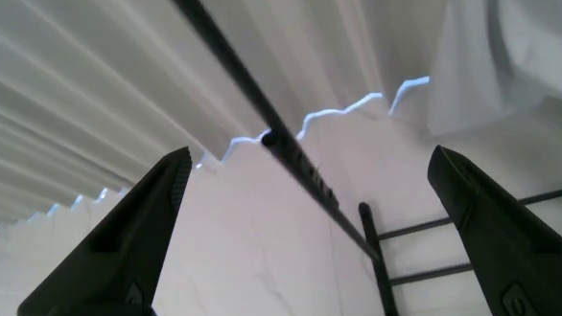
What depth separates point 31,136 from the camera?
1.268 meters

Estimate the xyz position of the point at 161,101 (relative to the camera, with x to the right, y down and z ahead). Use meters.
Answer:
(-0.458, -0.216, 1.212)

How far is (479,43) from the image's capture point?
0.469 m

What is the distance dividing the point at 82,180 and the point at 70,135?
407 mm

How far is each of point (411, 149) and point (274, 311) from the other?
750 millimetres

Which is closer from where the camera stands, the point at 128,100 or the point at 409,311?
the point at 409,311

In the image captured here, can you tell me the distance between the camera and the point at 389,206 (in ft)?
3.483

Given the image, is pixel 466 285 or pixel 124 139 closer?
pixel 466 285

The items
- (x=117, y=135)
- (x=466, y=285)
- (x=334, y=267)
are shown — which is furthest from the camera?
(x=117, y=135)

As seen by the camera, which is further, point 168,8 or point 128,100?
point 128,100

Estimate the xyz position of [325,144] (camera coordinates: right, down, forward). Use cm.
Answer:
(18.9, -5.7, 131.2)

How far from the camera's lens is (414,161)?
1.105 meters

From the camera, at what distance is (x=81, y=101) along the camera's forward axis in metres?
1.156

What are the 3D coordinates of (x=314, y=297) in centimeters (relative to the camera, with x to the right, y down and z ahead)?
(11.0, 46.1, 101.5)

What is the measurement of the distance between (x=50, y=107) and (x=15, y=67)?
18.3 cm

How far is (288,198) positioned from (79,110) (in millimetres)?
872

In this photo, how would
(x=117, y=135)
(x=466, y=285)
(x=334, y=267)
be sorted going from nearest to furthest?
1. (x=466, y=285)
2. (x=334, y=267)
3. (x=117, y=135)

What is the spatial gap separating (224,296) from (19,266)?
1425mm

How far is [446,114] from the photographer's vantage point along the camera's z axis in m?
0.660

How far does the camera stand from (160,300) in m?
1.251

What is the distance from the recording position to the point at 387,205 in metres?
1.065

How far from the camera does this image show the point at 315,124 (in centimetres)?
139.5

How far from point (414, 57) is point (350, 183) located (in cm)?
51.9
